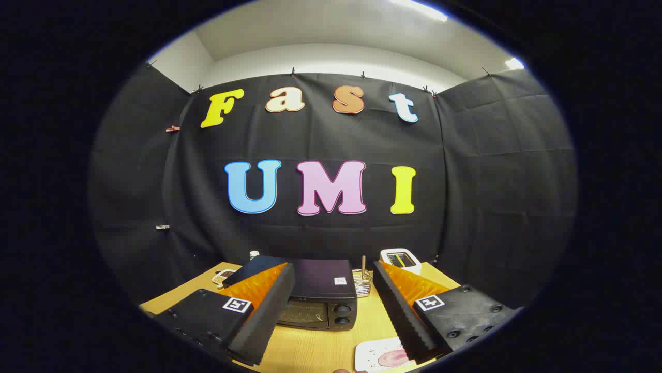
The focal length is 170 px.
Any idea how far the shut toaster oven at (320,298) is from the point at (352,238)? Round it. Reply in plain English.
Estimated: 24 inches.
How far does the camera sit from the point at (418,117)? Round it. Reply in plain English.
38 inches.
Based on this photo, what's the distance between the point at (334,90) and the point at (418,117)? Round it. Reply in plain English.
About 24 inches apart.
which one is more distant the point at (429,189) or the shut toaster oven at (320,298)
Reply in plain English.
It would be the point at (429,189).
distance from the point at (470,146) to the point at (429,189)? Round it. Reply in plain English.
They're about 18 inches apart.
